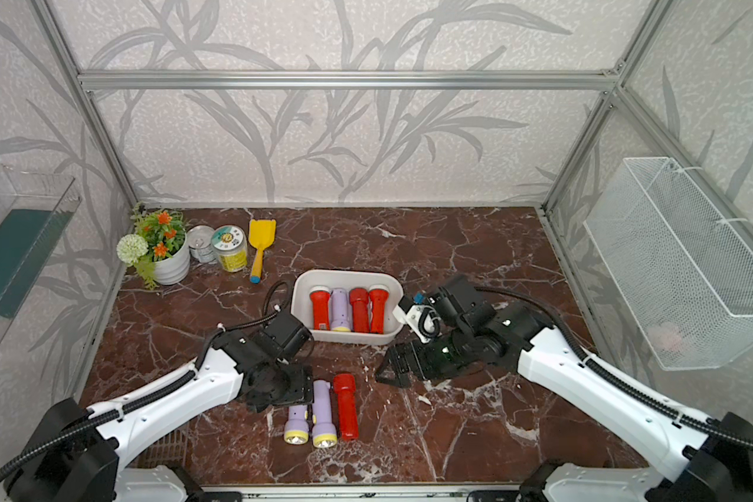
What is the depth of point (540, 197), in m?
1.261
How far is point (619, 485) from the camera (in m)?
0.531
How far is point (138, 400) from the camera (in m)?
0.475
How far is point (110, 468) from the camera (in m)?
0.414
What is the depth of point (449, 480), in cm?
79.4
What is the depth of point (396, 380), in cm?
68.2
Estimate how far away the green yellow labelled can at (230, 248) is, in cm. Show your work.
Actual size ≈ 11.5 cm
Opposite edges: (230, 225), (230, 272)
Apparent size = 272 - 225 = 47 px
Focal length ≈ 430 px
Distance = focal length × actual size / apparent size = 430 × 11.5 / 47 = 105.2 cm
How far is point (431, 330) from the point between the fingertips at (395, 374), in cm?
11.8
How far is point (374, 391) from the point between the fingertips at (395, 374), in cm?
15.1
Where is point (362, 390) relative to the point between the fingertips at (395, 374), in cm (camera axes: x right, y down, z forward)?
-4.8, 7.1, 13.1
